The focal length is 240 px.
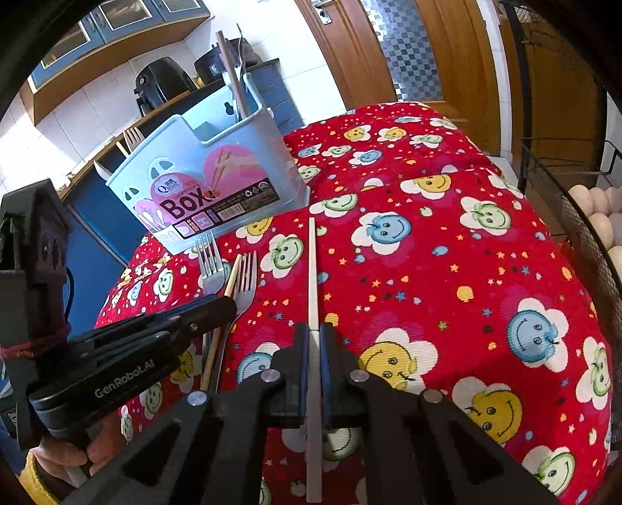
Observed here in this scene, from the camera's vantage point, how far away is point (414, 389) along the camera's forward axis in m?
0.082

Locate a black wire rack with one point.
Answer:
[544,182]

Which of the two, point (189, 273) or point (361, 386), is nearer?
point (361, 386)

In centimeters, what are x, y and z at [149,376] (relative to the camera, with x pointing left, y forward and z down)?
(7.0, 7.5, 5.2)

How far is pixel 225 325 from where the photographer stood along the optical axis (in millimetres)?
157

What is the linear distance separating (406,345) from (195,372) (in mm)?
141

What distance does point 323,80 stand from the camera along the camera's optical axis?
1077 mm

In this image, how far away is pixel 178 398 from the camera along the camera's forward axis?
0.420ft

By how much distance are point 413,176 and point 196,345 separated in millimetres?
228

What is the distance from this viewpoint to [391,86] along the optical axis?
0.960 meters

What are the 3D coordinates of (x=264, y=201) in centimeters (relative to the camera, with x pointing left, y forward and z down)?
(4.1, 20.6, -4.6)

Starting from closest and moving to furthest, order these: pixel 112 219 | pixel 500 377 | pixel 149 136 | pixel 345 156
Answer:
pixel 500 377 → pixel 149 136 → pixel 345 156 → pixel 112 219

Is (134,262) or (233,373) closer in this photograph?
(233,373)

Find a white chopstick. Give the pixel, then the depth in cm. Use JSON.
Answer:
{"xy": [312, 264], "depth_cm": 15.2}

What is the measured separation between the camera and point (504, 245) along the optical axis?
104 millimetres

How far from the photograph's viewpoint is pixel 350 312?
0.124 meters

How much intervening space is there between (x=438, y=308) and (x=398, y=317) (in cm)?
2.1

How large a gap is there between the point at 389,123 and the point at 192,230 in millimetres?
281

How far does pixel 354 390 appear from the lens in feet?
0.230
